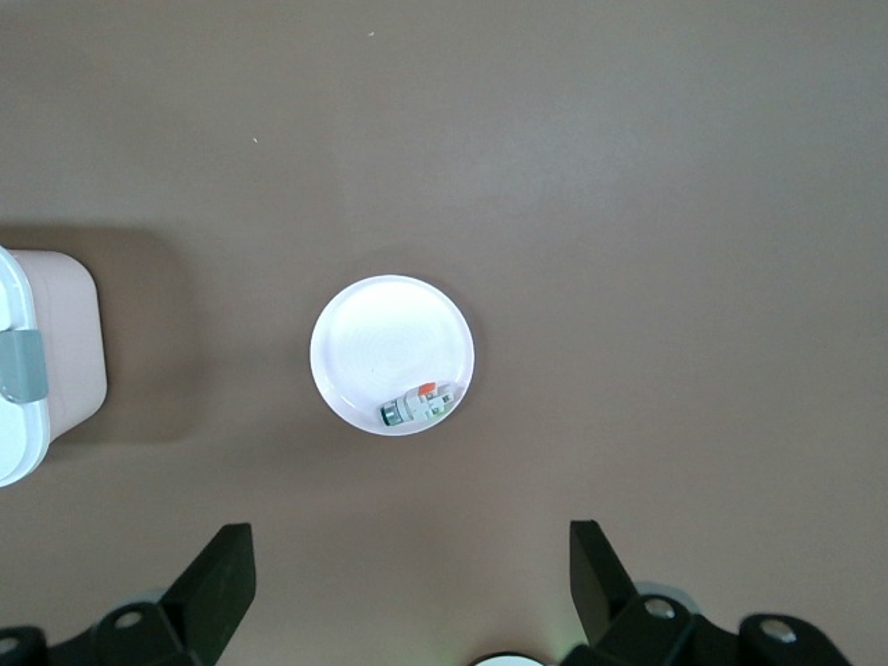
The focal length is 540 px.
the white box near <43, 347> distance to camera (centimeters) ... 50.3
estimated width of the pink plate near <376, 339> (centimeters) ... 18.6
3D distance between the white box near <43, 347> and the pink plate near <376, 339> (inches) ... 12.6
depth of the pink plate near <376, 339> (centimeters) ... 61.4
